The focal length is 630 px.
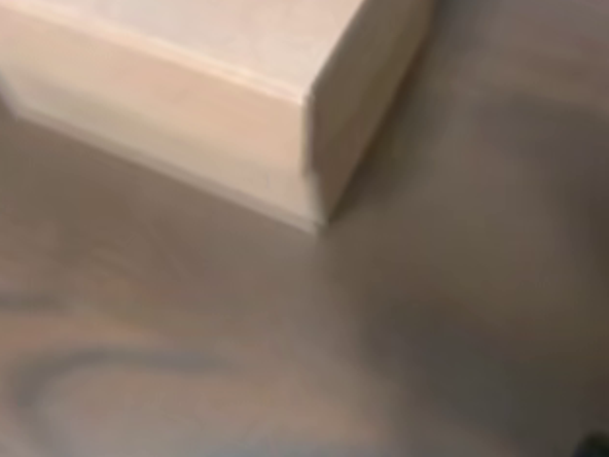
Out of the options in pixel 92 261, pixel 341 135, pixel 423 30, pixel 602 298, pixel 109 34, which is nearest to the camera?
pixel 109 34

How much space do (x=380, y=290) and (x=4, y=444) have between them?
0.182 meters

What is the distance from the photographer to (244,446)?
0.858 feet

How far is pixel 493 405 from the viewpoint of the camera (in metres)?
0.262

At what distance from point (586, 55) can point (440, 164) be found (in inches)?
3.90

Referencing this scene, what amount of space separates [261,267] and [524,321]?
0.389 ft

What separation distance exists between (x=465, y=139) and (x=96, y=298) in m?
0.197

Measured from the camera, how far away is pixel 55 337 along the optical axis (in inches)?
11.39

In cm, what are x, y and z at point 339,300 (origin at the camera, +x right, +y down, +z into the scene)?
(1.5, 3.3, 28.8)

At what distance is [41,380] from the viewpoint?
281 mm

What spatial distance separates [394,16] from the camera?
0.264m

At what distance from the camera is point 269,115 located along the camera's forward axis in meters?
0.218

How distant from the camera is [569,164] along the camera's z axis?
0.309 metres

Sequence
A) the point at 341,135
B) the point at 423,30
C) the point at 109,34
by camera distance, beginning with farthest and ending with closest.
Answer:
the point at 423,30, the point at 341,135, the point at 109,34

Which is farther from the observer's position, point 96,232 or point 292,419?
point 96,232

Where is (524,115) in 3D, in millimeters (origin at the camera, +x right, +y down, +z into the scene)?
(108, -56, 323)

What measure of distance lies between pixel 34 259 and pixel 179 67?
5.78 inches

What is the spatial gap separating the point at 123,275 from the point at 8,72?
4.46 inches

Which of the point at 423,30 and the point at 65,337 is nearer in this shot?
the point at 65,337

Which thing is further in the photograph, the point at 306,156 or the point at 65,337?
the point at 65,337

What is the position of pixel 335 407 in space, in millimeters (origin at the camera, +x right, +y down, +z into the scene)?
(13, 76, 266)

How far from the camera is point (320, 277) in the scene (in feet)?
0.962

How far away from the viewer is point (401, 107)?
1.086 ft
